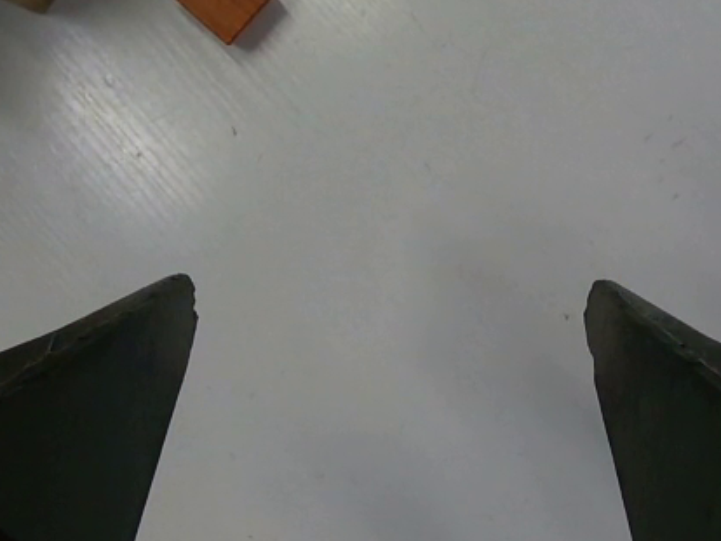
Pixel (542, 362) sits 30 cm from the camera.
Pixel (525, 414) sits 30 cm from the camera.
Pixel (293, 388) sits 31 cm from the camera.
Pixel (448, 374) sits 30 cm from the camera.
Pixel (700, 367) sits 9 cm from the camera.
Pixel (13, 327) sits 31 cm from the camera.
